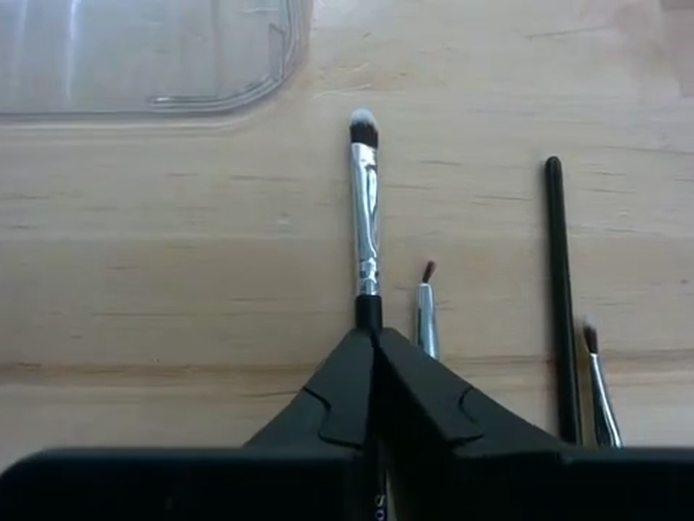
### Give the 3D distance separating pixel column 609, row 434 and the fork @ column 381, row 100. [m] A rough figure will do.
can't see any fork

